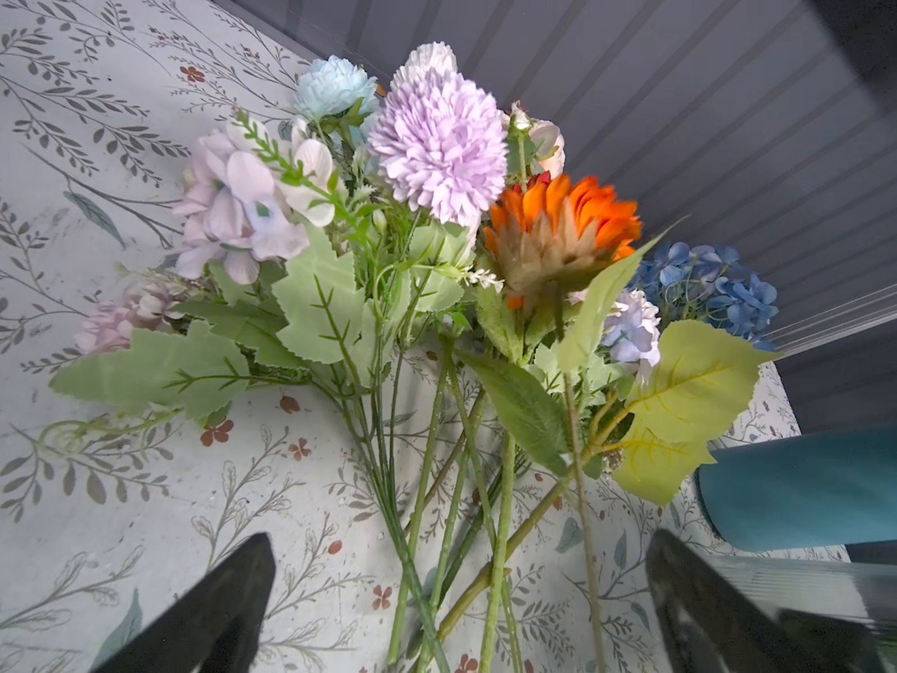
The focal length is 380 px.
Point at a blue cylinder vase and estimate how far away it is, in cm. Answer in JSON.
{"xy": [841, 487], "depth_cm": 32.0}
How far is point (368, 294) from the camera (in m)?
0.197
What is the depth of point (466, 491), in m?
0.272
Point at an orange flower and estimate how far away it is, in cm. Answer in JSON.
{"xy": [560, 230], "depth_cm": 22.1}
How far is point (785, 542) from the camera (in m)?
0.362
